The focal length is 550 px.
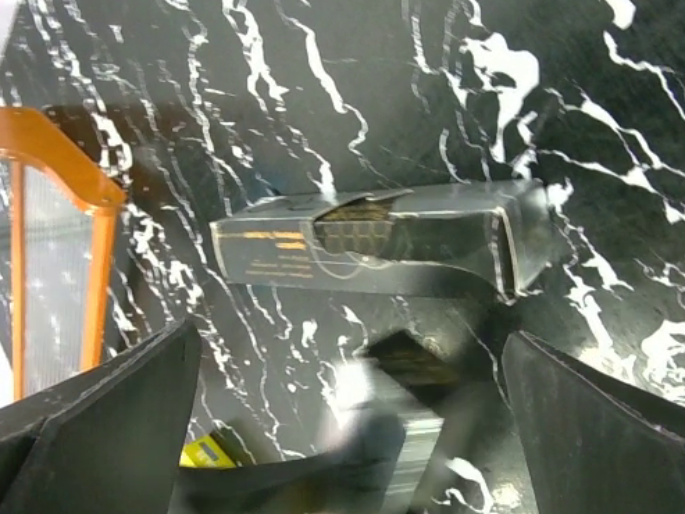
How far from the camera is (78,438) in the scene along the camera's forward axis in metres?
0.087

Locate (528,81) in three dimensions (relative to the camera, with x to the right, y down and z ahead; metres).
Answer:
(0.083, -0.078, 0.243)

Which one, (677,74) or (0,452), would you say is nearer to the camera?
(0,452)

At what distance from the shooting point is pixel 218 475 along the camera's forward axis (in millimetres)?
232

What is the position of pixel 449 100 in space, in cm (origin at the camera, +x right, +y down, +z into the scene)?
(5.3, -7.7, 26.9)

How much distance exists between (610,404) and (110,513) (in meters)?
0.090

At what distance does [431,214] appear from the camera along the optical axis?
233 millimetres

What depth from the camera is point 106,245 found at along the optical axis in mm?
490

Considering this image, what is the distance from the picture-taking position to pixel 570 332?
25.5 centimetres

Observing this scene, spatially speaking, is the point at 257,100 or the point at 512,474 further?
the point at 257,100

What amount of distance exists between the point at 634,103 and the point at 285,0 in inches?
8.01

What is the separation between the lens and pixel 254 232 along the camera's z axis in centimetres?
31.0

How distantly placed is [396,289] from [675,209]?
12.1cm

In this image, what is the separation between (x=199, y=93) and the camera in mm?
391

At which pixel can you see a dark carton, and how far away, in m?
(375,250), 0.256 m

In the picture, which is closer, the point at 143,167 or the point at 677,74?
the point at 677,74

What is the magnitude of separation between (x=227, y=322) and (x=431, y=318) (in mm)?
191

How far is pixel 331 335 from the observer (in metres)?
0.360
